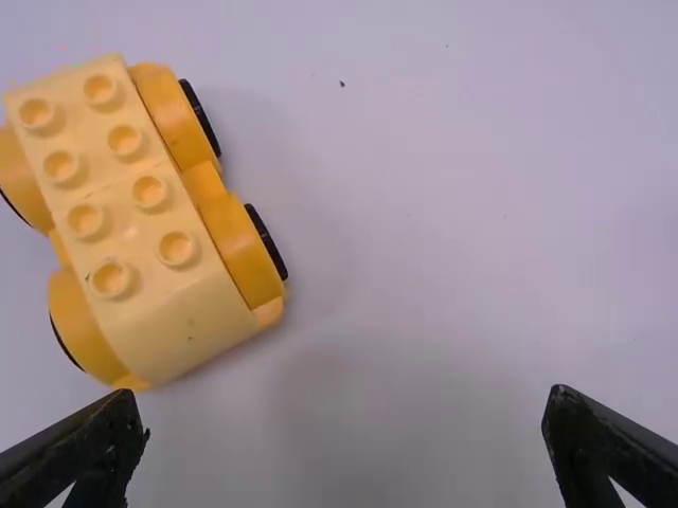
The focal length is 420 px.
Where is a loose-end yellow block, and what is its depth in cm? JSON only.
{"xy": [171, 277], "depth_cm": 9.9}
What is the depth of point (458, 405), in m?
0.13
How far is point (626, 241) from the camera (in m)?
0.15
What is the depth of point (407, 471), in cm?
12.8
